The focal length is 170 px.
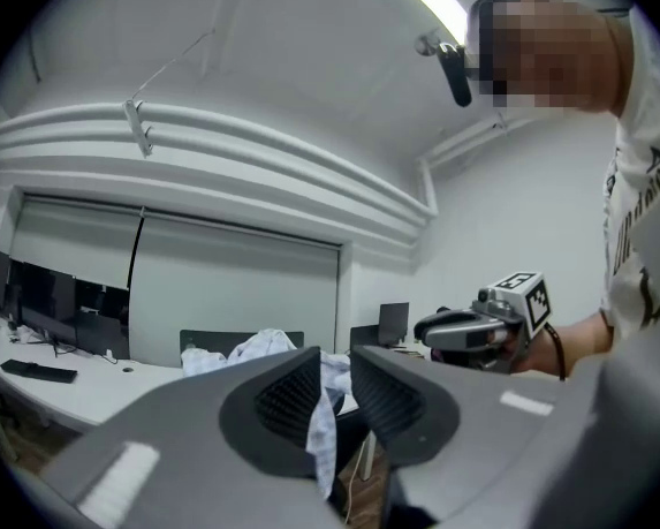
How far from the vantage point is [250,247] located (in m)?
1.325

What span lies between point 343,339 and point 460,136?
7.410ft

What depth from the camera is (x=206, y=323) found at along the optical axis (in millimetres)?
1101

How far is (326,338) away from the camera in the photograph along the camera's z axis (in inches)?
61.47

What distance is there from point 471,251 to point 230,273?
7.231 feet

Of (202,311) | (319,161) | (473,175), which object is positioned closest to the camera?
(319,161)

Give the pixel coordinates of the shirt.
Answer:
(260,346)

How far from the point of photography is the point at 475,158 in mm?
1419

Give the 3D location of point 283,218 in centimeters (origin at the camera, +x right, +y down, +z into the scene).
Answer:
(-35.4, -35.3, 128.6)

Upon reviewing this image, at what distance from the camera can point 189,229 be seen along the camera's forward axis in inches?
43.47

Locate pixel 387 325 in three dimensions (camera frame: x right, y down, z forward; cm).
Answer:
(48.2, 51.6, 137.1)

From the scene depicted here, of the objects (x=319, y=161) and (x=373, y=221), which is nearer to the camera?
(x=319, y=161)

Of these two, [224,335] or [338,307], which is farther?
[338,307]

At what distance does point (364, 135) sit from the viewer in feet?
5.854

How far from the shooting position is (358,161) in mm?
1667

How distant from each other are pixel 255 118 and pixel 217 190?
737mm

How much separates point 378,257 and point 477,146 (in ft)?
5.718

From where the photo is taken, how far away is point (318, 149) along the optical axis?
0.843 metres
